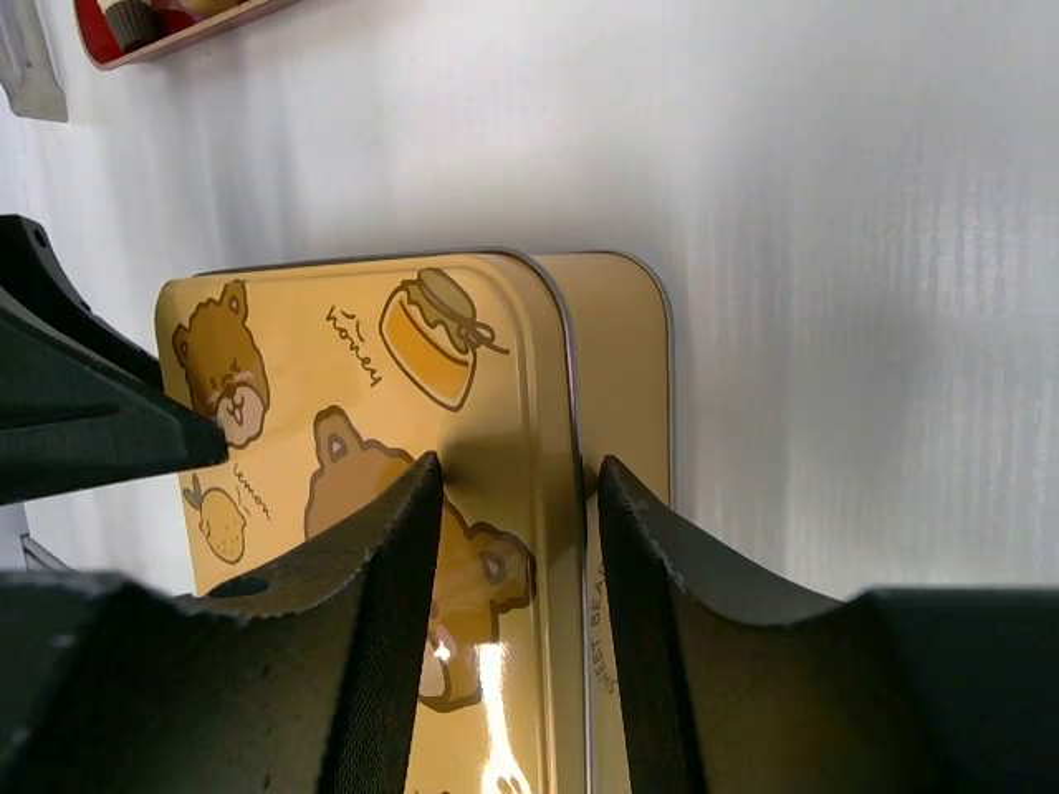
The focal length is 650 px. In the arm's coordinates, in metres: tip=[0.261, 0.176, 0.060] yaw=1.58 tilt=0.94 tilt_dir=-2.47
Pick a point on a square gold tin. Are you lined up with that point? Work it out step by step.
Square gold tin: pixel (520, 364)
Going straight down, the gripper lands at: (519, 474)
Error right in the image ≈ 0.009 m
Error up in the image ≈ 0.027 m
Image right, in the arm's axes = (cos(yaw), sin(yaw)) = (cos(1.58), sin(1.58)) = (-0.009, 1.000)
Image up, in the arm's axes = (-sin(yaw), cos(yaw)) = (-1.000, -0.009)
Move = error right * image right + error up * image up = 0.009 * (-0.009, 1.000) + 0.027 * (-1.000, -0.009) = (-0.027, 0.009) m
New position = tip + move = (0.261, 0.176) + (-0.027, 0.009) = (0.234, 0.185) m
Length of the move = sqrt((-0.027)^2 + 0.009^2) = 0.028 m
Lined up (within 0.02 m)? 0.028 >= 0.02, so no
